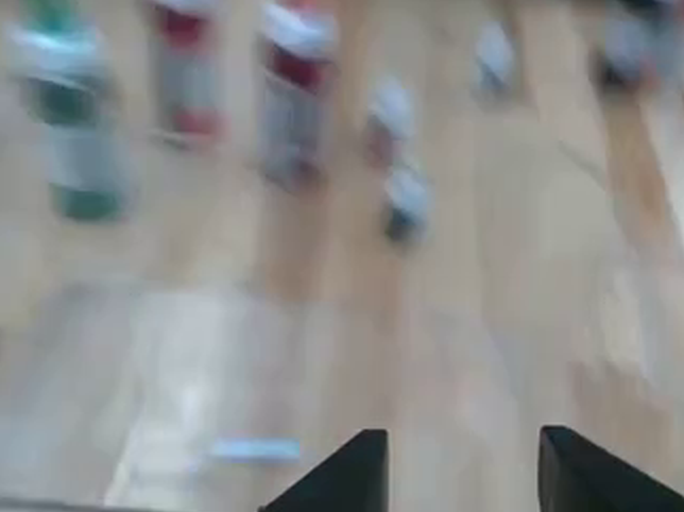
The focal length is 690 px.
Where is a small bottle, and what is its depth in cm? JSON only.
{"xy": [196, 100], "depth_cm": 39.4}
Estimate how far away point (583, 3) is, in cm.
63.3
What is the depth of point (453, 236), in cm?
40.4
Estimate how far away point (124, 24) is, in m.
0.477
